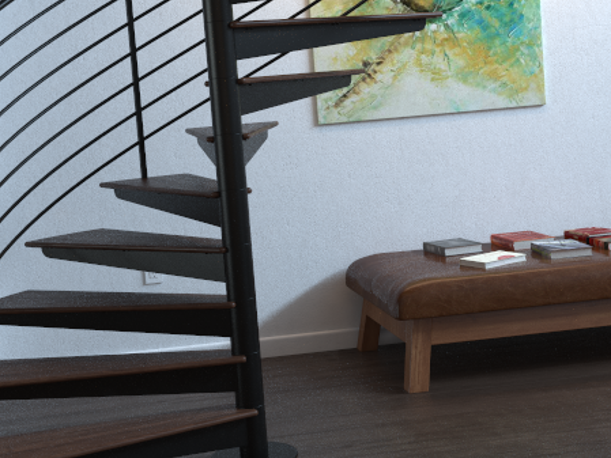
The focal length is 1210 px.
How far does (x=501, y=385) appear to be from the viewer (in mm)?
4900

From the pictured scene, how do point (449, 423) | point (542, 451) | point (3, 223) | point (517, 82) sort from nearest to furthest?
point (542, 451), point (449, 423), point (3, 223), point (517, 82)

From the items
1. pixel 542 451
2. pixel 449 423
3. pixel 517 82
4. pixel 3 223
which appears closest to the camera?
pixel 542 451

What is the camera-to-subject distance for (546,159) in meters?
5.83

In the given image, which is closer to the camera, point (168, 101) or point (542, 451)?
point (542, 451)

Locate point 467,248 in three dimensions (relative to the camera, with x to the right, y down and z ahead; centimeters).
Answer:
(71, 8, 540)

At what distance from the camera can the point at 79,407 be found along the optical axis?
4975 millimetres

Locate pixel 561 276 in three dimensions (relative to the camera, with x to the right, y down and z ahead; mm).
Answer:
(1018, 190, 4931)

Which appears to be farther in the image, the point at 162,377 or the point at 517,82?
the point at 517,82

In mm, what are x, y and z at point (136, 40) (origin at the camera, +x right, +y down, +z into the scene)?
(-761, -853, 5388)

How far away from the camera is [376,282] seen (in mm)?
5147

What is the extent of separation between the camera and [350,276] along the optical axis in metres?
5.55

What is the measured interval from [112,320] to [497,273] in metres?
1.62

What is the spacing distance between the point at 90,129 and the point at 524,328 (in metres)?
2.08

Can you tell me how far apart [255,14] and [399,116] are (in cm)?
82

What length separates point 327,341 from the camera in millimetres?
5702

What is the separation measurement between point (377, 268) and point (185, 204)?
4.19 ft

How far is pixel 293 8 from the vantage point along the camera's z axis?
551 cm

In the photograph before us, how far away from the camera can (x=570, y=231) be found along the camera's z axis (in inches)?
222

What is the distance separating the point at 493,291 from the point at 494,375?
0.40 m

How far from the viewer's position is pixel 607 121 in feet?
19.2

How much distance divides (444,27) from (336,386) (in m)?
1.78
